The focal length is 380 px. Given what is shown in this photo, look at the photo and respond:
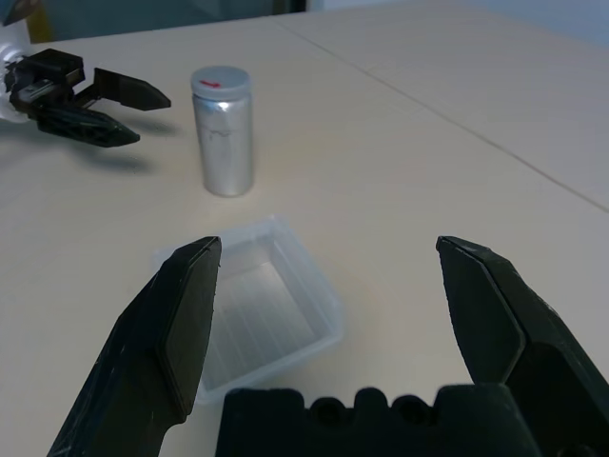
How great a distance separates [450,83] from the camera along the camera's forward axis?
0.660 metres

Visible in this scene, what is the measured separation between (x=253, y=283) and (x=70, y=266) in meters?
0.149

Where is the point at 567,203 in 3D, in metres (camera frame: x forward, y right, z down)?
(0.417, 0.306, -0.024)

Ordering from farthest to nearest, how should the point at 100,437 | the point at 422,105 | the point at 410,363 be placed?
the point at 422,105 → the point at 410,363 → the point at 100,437

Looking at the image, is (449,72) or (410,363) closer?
(410,363)

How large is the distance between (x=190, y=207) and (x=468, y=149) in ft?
1.185

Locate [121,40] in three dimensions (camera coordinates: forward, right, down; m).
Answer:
(0.712, -0.329, -0.350)

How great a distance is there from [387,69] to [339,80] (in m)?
0.114

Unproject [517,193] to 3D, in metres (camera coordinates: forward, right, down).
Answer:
(0.424, 0.253, -0.035)

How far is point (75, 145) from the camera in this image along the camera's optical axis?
43.5 centimetres

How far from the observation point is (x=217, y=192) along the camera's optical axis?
38.5 cm

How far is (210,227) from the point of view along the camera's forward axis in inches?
13.83

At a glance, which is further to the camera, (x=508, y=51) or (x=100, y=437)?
(x=508, y=51)

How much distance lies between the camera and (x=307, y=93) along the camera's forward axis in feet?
1.930

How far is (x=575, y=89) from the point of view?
2.214 feet

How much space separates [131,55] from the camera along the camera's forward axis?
661 mm

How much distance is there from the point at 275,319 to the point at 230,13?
1.555 metres

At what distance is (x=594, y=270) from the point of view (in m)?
0.344

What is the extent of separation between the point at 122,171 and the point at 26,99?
0.104 metres

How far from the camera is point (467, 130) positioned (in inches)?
20.83

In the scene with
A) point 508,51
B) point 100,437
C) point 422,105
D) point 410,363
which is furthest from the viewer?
point 508,51

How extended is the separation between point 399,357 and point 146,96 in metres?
0.360

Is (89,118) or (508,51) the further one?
(508,51)
